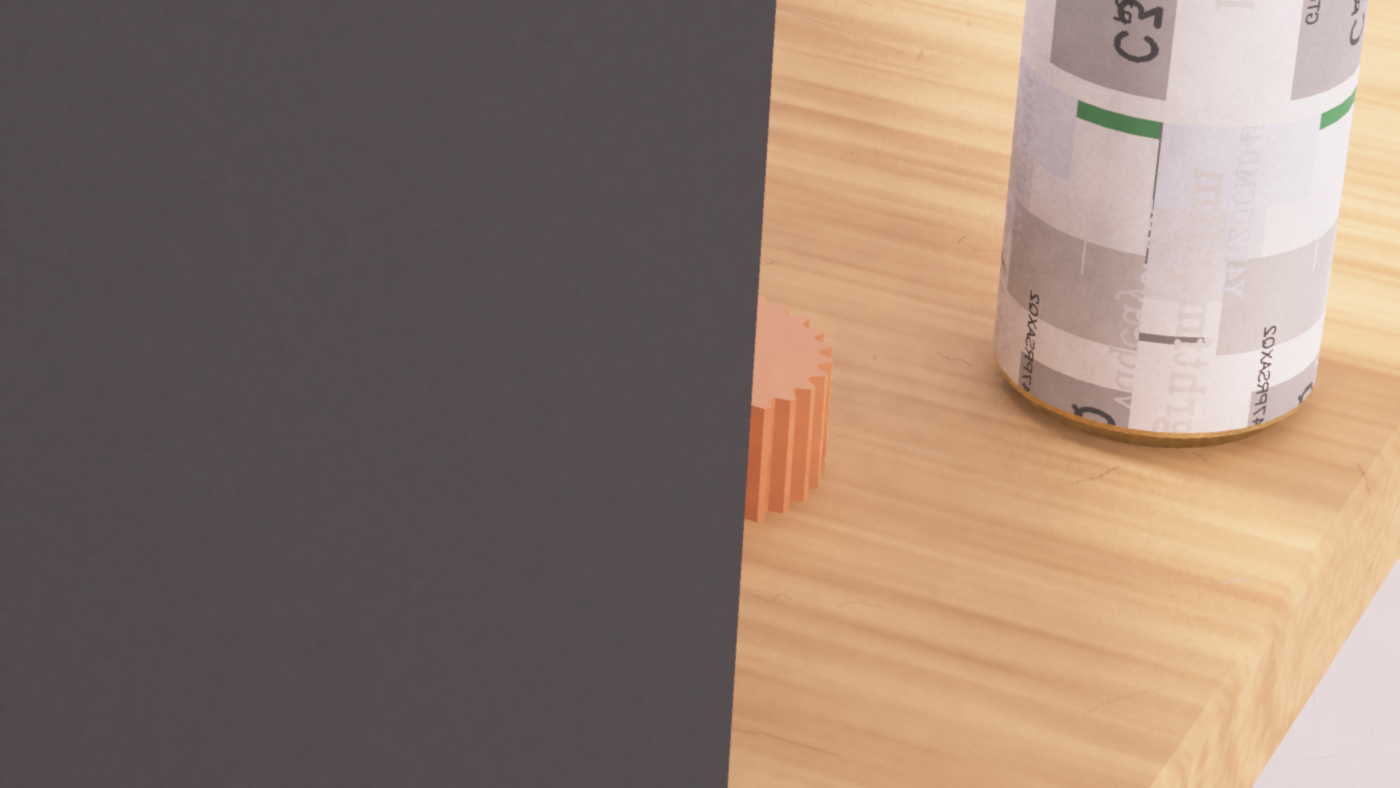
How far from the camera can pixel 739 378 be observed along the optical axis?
1.131 feet

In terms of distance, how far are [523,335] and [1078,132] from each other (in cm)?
25.0

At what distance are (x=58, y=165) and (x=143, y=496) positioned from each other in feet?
0.112

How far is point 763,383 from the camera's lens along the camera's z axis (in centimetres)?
56.7

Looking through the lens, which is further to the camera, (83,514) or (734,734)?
(734,734)

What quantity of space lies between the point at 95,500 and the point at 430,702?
39 millimetres

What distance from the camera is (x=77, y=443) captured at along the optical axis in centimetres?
33.9

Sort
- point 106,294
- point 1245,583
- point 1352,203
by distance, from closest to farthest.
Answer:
point 106,294 → point 1245,583 → point 1352,203

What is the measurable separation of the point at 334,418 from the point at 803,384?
23.2 cm

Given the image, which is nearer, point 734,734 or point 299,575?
point 299,575

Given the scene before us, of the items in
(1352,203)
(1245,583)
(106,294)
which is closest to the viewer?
(106,294)

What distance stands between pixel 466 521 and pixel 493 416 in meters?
0.011

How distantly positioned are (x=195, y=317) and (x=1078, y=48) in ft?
0.859

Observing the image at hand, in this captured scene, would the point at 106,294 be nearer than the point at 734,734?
Yes

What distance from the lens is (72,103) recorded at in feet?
1.060

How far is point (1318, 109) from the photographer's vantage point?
57.2cm

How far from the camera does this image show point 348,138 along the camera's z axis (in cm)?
32.8

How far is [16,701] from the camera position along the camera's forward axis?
35.0cm

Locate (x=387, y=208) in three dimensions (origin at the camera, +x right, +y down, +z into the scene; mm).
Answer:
(-28, -17, 332)

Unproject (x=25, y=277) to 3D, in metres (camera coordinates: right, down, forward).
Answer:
(-0.060, -0.010, 0.330)

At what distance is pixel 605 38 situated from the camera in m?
0.327

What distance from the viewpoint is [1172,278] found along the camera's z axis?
57.9 centimetres

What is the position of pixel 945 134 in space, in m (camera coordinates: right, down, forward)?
(0.046, -0.049, 0.704)
